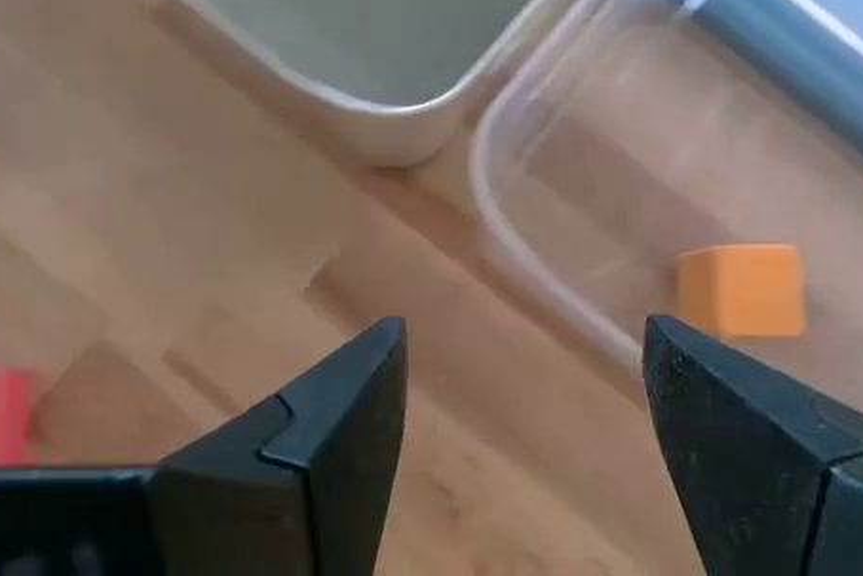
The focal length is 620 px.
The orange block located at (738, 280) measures 2.9 centimeters across.
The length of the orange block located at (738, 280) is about 4.2 centimeters.
